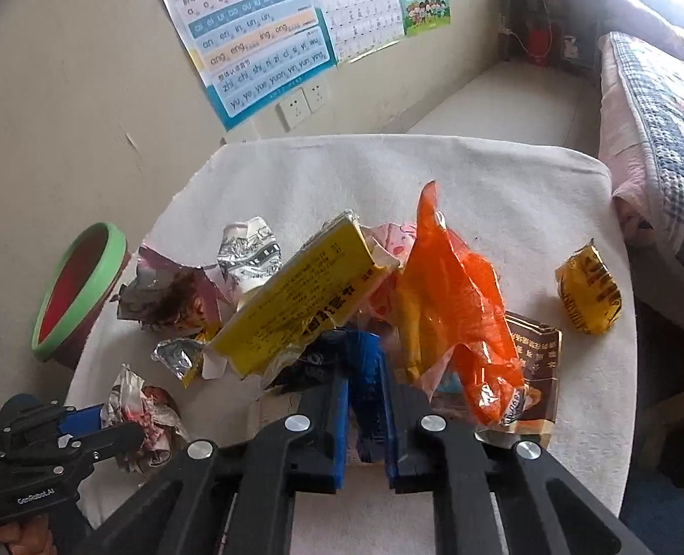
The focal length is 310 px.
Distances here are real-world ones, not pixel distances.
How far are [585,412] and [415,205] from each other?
8.70 inches

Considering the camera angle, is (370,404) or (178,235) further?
(178,235)

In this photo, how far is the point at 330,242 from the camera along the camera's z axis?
0.15 m

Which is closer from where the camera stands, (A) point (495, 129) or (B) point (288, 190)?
(B) point (288, 190)

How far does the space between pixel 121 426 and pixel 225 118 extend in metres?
0.68

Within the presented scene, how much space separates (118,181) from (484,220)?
654mm

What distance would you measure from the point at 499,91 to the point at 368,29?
2.918ft

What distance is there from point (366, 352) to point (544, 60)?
2343 mm

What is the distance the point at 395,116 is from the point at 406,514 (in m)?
1.21

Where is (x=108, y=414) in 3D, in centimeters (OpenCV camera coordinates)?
(-16.4, 9.2, 15.5)

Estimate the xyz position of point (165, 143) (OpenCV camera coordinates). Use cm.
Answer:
(-37.9, -28.7, 54.4)

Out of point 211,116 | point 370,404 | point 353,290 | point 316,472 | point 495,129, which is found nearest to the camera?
point 316,472

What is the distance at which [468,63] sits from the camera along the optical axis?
4.184ft

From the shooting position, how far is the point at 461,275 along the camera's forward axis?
135 millimetres

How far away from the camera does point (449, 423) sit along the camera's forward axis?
7.2 cm

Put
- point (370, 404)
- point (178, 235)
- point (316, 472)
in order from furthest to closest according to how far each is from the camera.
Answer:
1. point (178, 235)
2. point (370, 404)
3. point (316, 472)

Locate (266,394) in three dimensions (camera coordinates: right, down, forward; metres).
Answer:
(-0.045, 0.068, 0.169)

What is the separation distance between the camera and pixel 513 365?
4.72 inches

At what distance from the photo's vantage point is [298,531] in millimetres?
147

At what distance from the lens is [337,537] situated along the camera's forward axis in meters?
0.14

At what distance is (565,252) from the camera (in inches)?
8.12

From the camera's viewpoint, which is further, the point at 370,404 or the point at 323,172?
the point at 323,172

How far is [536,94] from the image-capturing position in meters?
1.18
